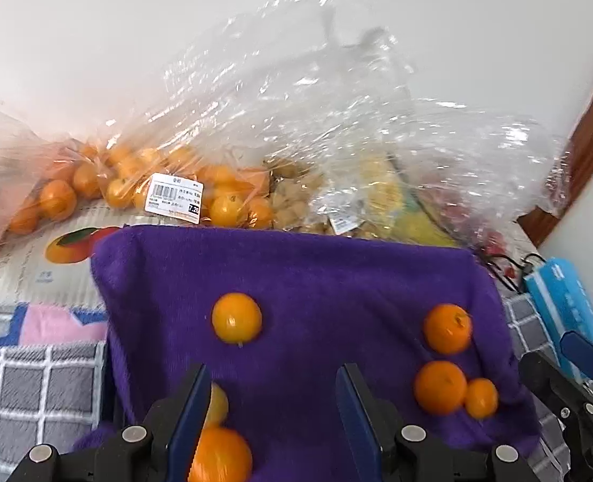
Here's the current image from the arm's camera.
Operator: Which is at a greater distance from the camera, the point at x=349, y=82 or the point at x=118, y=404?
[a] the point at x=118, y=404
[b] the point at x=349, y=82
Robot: b
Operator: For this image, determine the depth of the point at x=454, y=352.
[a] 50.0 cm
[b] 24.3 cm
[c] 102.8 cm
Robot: b
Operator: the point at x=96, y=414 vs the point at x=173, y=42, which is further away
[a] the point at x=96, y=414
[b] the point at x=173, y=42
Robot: b
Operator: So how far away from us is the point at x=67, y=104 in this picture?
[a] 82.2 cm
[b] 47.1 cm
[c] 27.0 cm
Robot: c
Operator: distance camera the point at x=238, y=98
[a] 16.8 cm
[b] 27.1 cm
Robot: b
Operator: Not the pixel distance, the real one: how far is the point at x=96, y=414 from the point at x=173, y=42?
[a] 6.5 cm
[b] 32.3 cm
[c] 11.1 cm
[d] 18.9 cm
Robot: b
